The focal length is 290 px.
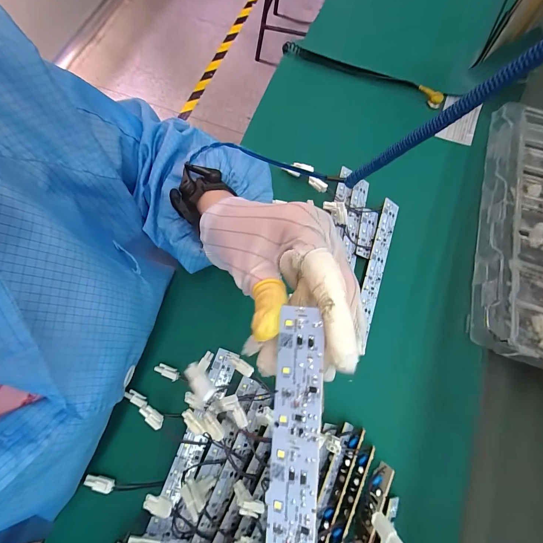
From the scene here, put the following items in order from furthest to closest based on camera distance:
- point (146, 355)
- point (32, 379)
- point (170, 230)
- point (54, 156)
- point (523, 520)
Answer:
point (523, 520) → point (146, 355) → point (170, 230) → point (54, 156) → point (32, 379)

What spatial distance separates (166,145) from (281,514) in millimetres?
317

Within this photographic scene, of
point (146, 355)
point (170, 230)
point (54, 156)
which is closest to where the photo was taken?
point (54, 156)

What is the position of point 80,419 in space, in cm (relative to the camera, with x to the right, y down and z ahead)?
(-13.3, 10.3, 20.4)

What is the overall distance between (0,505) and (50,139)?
23.2cm

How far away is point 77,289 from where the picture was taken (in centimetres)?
20.0

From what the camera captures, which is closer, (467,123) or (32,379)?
(32,379)

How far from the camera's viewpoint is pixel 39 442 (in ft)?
0.584

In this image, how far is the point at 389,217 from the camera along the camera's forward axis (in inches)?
14.08

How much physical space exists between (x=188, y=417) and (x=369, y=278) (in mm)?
234

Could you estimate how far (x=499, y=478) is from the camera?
1.367ft

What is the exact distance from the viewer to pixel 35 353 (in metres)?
0.157

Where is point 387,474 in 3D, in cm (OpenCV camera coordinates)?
(10.9, 19.1, 27.4)

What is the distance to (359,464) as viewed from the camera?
0.920 feet

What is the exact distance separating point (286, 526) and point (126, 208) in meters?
0.275

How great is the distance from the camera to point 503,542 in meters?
0.377

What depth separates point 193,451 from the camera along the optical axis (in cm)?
29.0

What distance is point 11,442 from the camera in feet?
0.560

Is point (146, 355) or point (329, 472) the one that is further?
point (146, 355)

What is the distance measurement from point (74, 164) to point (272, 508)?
25.8 cm

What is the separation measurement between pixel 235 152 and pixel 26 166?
16.5 centimetres

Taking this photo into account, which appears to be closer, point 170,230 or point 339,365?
point 339,365

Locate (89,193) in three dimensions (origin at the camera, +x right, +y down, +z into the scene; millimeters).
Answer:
(-152, -65, 239)
